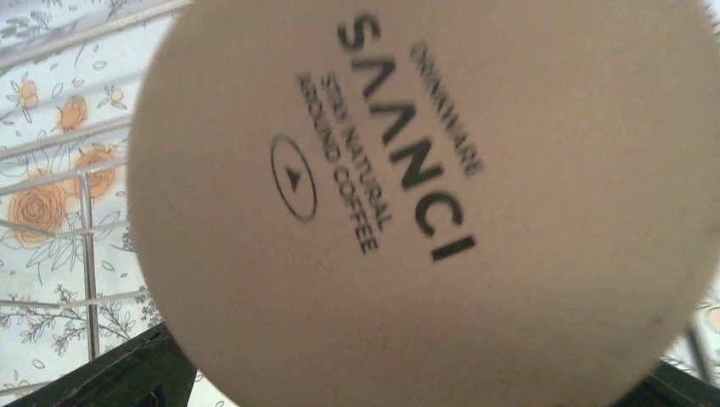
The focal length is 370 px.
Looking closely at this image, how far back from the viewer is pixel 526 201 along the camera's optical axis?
45 millimetres

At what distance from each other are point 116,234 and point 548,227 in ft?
0.68

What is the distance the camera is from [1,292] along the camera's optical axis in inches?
7.82

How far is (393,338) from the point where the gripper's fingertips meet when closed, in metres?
0.05

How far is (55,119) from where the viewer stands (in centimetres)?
20.6

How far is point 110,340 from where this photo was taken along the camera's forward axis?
0.18 meters

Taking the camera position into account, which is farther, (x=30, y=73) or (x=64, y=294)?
(x=30, y=73)

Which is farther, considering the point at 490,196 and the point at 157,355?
the point at 157,355

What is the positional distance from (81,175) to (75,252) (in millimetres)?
41

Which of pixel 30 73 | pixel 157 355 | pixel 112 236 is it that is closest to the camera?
pixel 157 355

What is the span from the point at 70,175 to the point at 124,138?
0.04 meters

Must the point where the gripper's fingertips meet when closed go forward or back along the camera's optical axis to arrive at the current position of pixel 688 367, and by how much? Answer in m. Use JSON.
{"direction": "forward", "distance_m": 0.033}

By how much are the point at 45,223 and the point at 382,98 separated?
0.23 m

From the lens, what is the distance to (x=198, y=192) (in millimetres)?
55

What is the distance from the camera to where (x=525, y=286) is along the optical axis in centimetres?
4.5

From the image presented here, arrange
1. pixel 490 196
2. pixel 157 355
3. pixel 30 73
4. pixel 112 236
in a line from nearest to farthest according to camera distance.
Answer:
pixel 490 196 → pixel 157 355 → pixel 112 236 → pixel 30 73

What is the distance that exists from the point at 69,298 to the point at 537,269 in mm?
229

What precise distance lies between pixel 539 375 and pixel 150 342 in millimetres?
74

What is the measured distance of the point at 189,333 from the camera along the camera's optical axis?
56mm

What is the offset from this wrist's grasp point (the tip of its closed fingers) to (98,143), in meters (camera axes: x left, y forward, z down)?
(0.145, 0.102, -0.066)

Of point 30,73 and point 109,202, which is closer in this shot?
point 109,202

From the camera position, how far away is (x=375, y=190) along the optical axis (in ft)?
0.16

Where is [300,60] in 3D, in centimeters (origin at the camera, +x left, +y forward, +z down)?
(0.8, 5.1, -2.0)

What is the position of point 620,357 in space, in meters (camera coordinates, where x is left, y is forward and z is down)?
(-0.032, 0.044, 0.019)

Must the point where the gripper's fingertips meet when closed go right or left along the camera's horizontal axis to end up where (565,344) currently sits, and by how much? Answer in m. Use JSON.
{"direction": "right", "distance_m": 0.023}

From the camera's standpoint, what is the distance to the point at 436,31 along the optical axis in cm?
4.7

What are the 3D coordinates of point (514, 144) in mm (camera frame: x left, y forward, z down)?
(-19, 45, -7)
